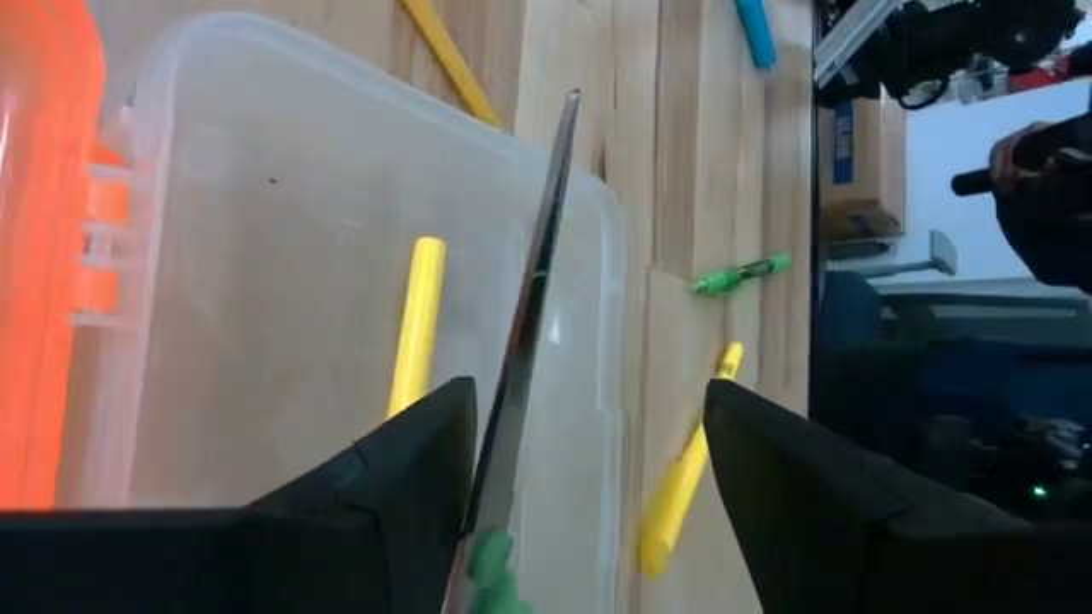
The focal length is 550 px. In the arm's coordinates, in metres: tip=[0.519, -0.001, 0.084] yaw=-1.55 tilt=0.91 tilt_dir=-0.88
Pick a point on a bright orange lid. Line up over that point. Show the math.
Bright orange lid: at (52, 45)
Going straight down, the gripper lands at: (404, 406)
Gap right in the picture ≈ -0.086 m
Gap up in the picture ≈ 0.061 m
Picture right, in the arm's axes = (cos(yaw), sin(yaw)) = (cos(-1.55), sin(-1.55)) = (0.021, -1.000)
Picture up, in the arm's axes = (-sin(yaw), cos(yaw)) = (1.000, 0.021)
Move = gap right · picture right + gap up · picture up = -0.086 · (0.021, -1.000) + 0.061 · (1.000, 0.021) = (0.059, 0.087) m
Goal = tip + move = (0.519, -0.001) + (0.059, 0.087) = (0.578, 0.086) m
Length of the move = √(0.059² + 0.087²) = 0.105 m
Lined up before the move (within 0.02 m)? 0.105 ≥ 0.02, so no
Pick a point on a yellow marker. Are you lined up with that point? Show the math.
Yellow marker: at (676, 492)
Going straight down, the gripper lands at: (404, 406)
Gap right in the picture ≈ 0.148 m
Gap up in the picture ≈ -0.040 m
Picture right, in the arm's axes = (cos(yaw), sin(yaw)) = (cos(-1.55), sin(-1.55)) = (0.021, -1.000)
Picture up, in the arm's axes = (-sin(yaw), cos(yaw)) = (1.000, 0.021)
Move = gap right · picture right + gap up · picture up = 0.148 · (0.021, -1.000) + (-0.040) · (1.000, 0.021) = (-0.037, -0.149) m
Goal = tip + move = (0.519, -0.001) + (-0.037, -0.149) = (0.482, -0.150) m
Length of the move = √((-0.037)² + (-0.149)²) = 0.154 m
Lined up (within 0.02 m)? 0.154 ≥ 0.02, so no
